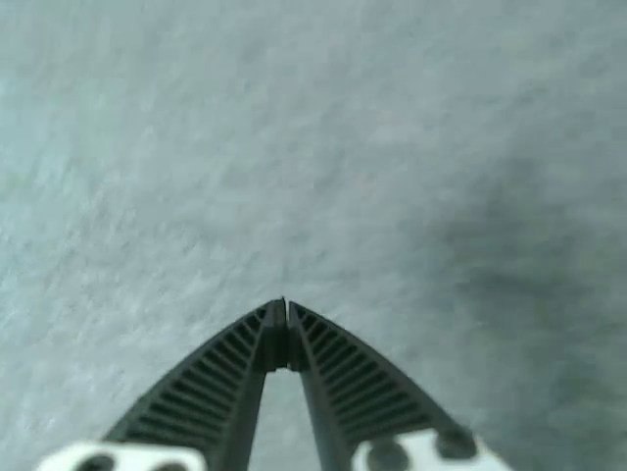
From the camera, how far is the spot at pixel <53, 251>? 13.1 in from the camera.
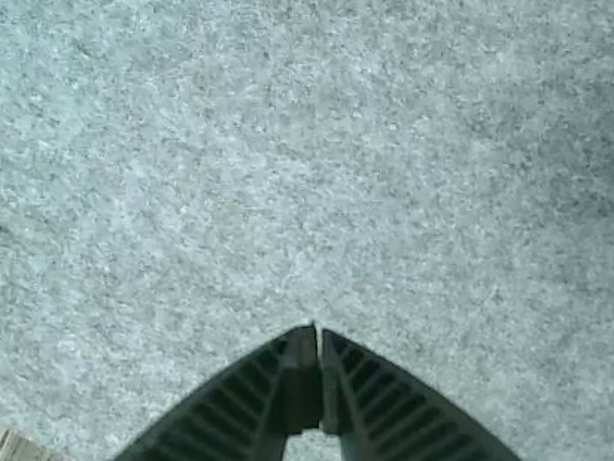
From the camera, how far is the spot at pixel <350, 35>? 9.5 in from the camera.
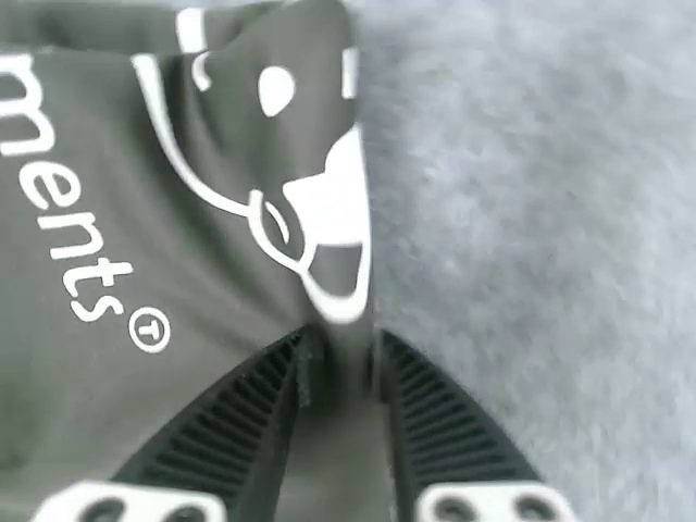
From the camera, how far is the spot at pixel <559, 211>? 7.1 in from the camera.
